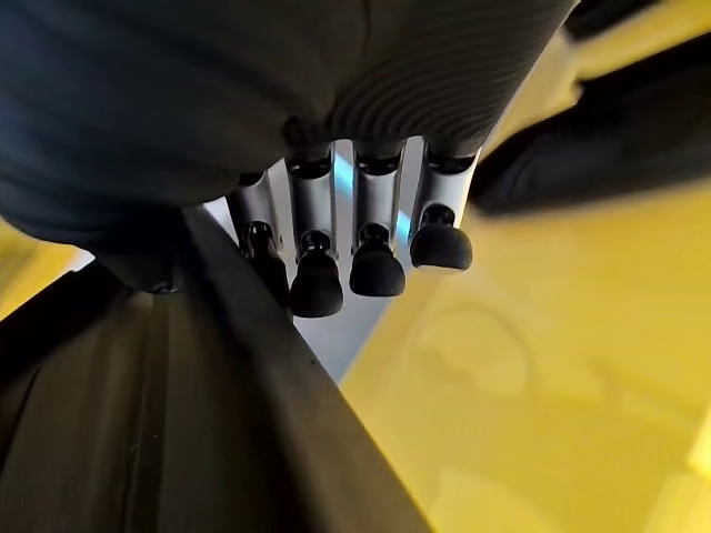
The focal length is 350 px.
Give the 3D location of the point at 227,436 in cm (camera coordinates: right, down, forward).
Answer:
(-2.0, 2.7, 6.2)

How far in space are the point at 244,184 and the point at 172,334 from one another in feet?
0.183

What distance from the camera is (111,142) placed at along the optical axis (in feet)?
0.204

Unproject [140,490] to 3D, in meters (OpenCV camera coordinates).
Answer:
(-0.042, 0.044, 0.074)

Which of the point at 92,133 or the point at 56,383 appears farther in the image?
the point at 56,383

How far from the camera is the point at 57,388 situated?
11.2cm

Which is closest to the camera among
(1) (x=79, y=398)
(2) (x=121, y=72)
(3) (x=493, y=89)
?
(2) (x=121, y=72)

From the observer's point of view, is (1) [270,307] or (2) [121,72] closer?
(2) [121,72]

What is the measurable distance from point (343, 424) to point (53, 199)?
0.075m

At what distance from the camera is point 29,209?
0.248 feet

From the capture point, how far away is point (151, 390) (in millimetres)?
81

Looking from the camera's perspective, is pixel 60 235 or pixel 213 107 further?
pixel 60 235

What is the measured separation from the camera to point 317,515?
5.2 cm

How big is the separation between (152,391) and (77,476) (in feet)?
0.129

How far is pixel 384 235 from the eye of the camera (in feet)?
0.460

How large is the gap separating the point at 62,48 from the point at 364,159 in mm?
84

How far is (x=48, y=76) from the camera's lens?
50 millimetres

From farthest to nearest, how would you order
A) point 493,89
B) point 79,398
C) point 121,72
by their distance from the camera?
point 79,398
point 493,89
point 121,72

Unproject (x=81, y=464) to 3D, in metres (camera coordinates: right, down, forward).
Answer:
(-0.068, 0.048, 0.093)

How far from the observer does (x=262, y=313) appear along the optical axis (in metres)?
0.078

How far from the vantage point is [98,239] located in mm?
88

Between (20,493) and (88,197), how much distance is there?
0.291 ft

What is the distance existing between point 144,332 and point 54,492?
4.6 centimetres
